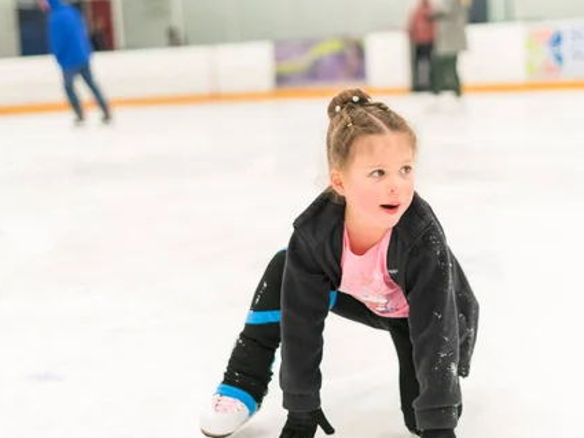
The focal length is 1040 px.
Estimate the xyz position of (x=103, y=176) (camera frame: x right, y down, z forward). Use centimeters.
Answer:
(-101, -23, 565)

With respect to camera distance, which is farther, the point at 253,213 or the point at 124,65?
the point at 124,65

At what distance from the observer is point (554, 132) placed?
21.7ft

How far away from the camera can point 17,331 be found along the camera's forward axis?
2.39 meters

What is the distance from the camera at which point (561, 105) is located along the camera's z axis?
8923mm

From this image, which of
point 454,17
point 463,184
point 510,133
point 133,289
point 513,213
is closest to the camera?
point 133,289

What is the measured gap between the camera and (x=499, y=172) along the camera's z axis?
4.79 metres

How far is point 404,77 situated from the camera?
504 inches

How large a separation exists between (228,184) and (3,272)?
1.95 metres

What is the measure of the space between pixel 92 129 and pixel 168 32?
4.50m

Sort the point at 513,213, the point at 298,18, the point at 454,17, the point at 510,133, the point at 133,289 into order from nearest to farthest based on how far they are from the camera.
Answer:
the point at 133,289 → the point at 513,213 → the point at 510,133 → the point at 454,17 → the point at 298,18

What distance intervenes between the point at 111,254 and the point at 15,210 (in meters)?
1.38

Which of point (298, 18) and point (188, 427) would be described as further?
point (298, 18)

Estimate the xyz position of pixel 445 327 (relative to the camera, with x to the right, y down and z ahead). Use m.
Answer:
(0.21, 0.15, 1.44)

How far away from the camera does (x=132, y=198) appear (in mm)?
4670

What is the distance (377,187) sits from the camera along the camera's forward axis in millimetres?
1393

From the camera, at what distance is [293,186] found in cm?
478

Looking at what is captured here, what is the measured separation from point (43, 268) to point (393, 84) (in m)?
10.2

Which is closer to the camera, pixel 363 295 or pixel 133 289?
pixel 363 295

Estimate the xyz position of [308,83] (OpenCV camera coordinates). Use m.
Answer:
(0.22, -1.77, 13.60)

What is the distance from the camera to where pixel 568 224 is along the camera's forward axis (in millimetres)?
3354

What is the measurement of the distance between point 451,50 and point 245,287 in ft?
24.8

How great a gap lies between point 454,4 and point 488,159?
4.93 m
